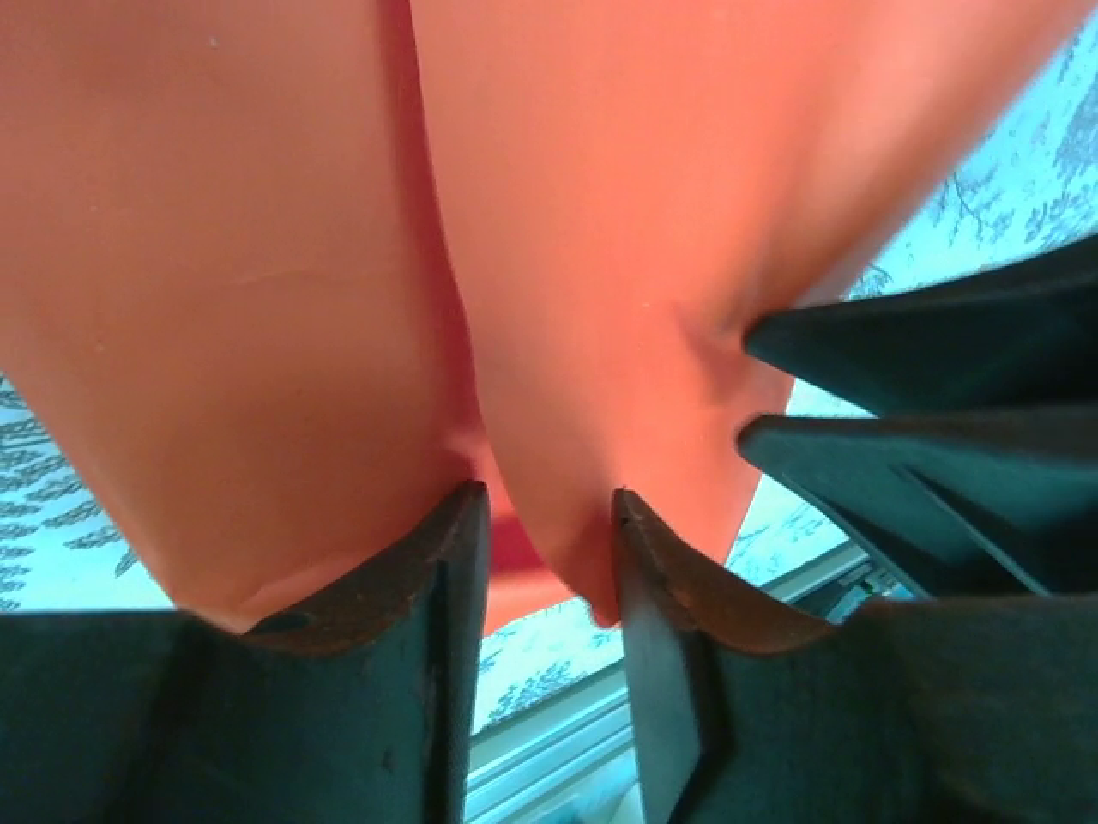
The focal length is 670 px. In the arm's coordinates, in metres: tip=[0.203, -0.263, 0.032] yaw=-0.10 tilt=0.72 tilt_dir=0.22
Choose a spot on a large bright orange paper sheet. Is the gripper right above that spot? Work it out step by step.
Large bright orange paper sheet: at (345, 258)
Spot straight below the gripper: (529, 481)
Offset right in the image ≈ -0.028 m
Offset up in the image ≈ 0.060 m
Image right, in the arm's axes = (cos(yaw), sin(yaw)) = (cos(-0.10), sin(-0.10)) = (0.995, -0.100)
Image up, in the arm's axes = (-sin(yaw), cos(yaw)) = (0.100, 0.995)
Move = offset right × image right + offset up × image up = -0.028 × (0.995, -0.100) + 0.060 × (0.100, 0.995) = (-0.022, 0.062) m
Target = tip + move = (0.203, -0.263) + (-0.022, 0.062) = (0.181, -0.201) m
Length of the move = √((-0.022)² + 0.062²) = 0.066 m
Lined up (within 0.02 m)? 0.066 ≥ 0.02, so no
